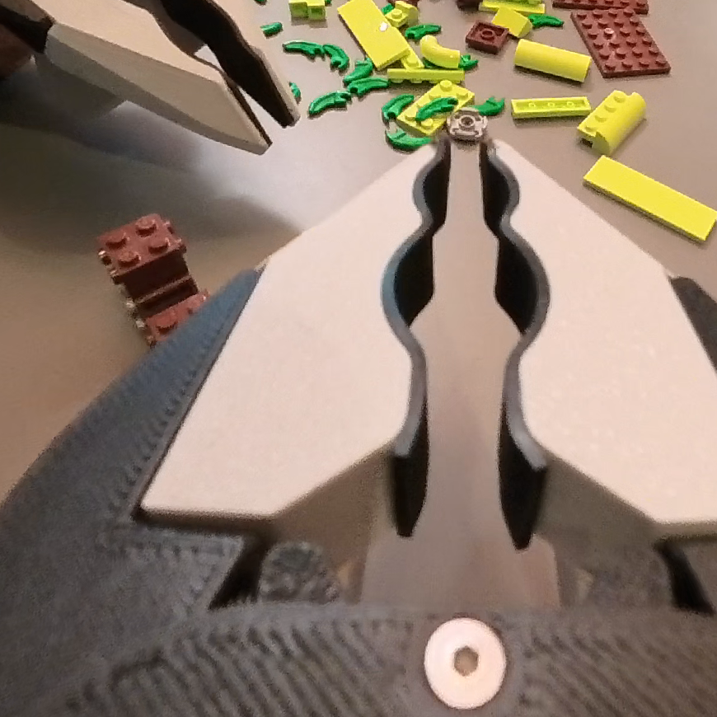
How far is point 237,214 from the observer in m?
0.232

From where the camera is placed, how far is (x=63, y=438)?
8.1 cm

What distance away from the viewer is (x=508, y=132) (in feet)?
0.807

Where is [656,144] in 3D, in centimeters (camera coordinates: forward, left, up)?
(23.9, -11.9, 8.4)

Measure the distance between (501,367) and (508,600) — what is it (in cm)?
6.1

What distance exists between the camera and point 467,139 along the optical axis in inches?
9.53

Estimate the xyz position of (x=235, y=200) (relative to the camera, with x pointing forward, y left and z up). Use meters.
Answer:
(0.236, 0.042, 0.057)

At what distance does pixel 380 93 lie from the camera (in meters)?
0.261

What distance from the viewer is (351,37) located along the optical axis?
28.1 cm

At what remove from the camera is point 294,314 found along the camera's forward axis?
91 mm

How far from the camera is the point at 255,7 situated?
0.293m

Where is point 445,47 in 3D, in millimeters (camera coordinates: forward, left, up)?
(274, -38, 140)

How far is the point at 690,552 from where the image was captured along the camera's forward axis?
6.3 centimetres
